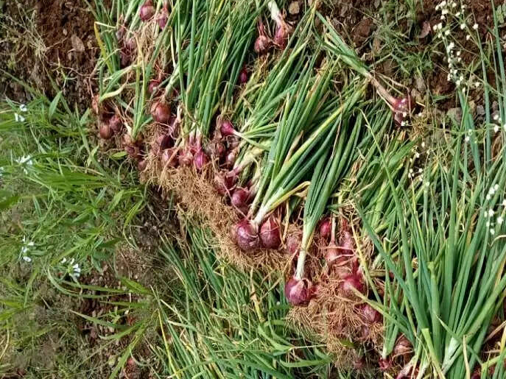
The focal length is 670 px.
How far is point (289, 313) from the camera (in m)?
1.043
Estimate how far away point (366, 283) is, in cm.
99.5
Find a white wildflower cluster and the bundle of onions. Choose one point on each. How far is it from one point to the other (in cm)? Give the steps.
White wildflower cluster: at (445, 36), depth ≈ 102.3 cm
Bundle of onions: at (316, 209), depth ≈ 103.4 cm
Offset in the image plane ≈ 33.0 cm
Depth offset = 103.4 - 102.3 = 1.1 cm
Total distance = √(offset in the image plane² + depth offset²) = √(33.0² + 1.1²) = 33.0 cm
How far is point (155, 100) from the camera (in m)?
1.146
